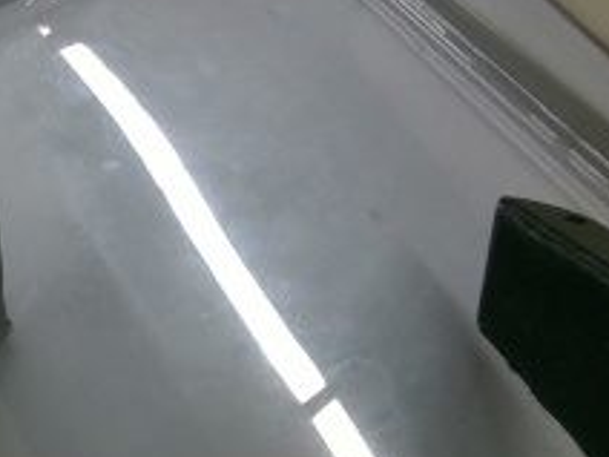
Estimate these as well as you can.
### In this picture, how far from the camera is pixel (205,182), in m?
0.116

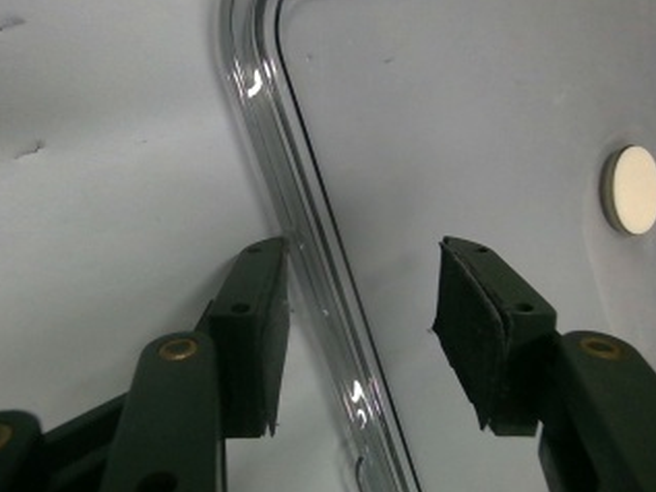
### In this picture, how far from the camera is pixel (147,296), in m?
0.093

